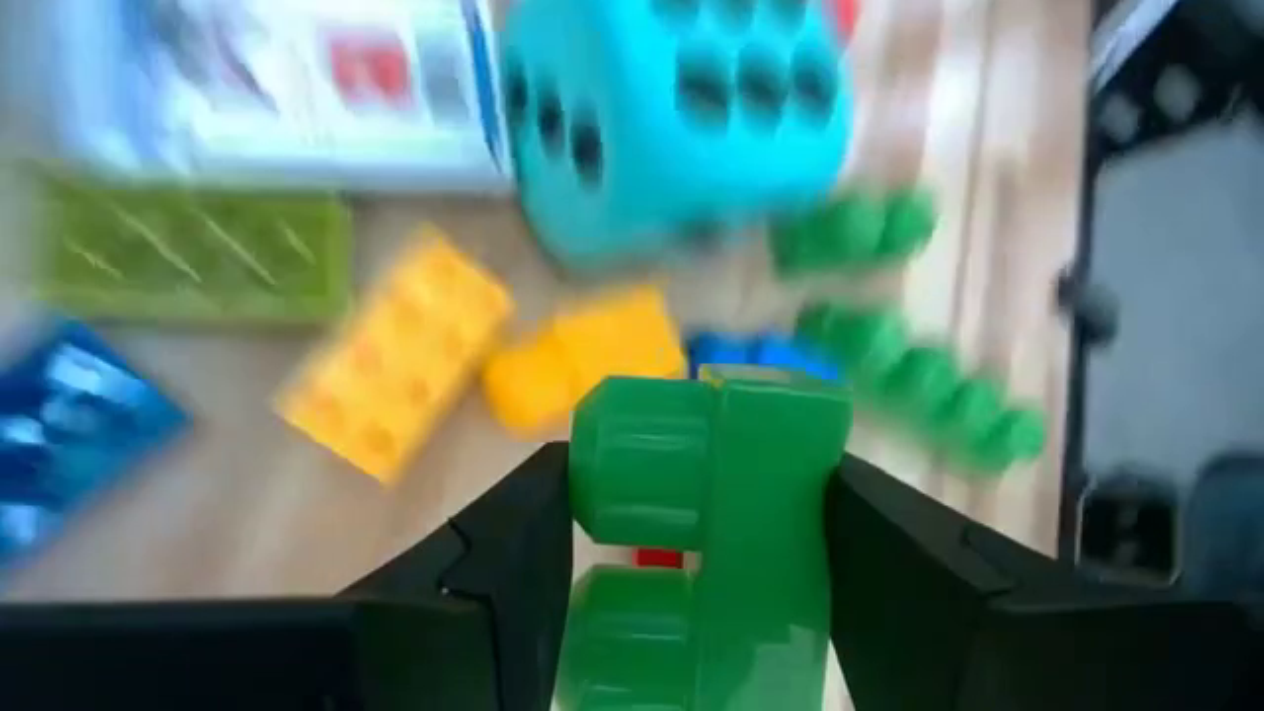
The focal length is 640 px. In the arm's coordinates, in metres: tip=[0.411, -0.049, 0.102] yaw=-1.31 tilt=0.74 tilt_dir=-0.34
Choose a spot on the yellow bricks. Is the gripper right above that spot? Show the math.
Yellow bricks: at (395, 356)
Where the gripper would land: (695, 472)
Offset right in the image ≈ -0.041 m
Offset up in the image ≈ 0.035 m
Image right, in the arm's axes = (cos(yaw), sin(yaw)) = (cos(-1.31), sin(-1.31)) = (0.258, -0.966)
Image up, in the arm's axes = (-sin(yaw), cos(yaw)) = (0.966, 0.258)
Move = offset right × image right + offset up × image up = -0.041 × (0.258, -0.966) + 0.035 × (0.966, 0.258) = (0.023, 0.049) m
Target = tip + move = (0.411, -0.049) + (0.023, 0.049) = (0.434, 0.000) m
Distance to move = √(0.023² + 0.049²) = 0.054 m
Lined up (within 0.02 m)? 0.054 ≥ 0.02, so no
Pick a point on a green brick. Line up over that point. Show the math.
Green brick: at (696, 534)
Where the gripper would land: (695, 472)
Offset right in the image ≈ -0.009 m
Offset up in the image ≈ -0.010 m
Image right, in the arm's axes = (cos(yaw), sin(yaw)) = (cos(-1.31), sin(-1.31)) = (0.258, -0.966)
Image up, in the arm's axes = (-sin(yaw), cos(yaw)) = (0.966, 0.258)
Move = offset right × image right + offset up × image up = -0.009 × (0.258, -0.966) + (-0.010) × (0.966, 0.258) = (-0.012, 0.006) m
Target = tip + move = (0.411, -0.049) + (-0.012, 0.006) = (0.399, -0.043) m
Distance to move = √((-0.012)² + 0.006²) = 0.013 m
Lined up already (within 0.02 m)? 0.013 < 0.02, so yes
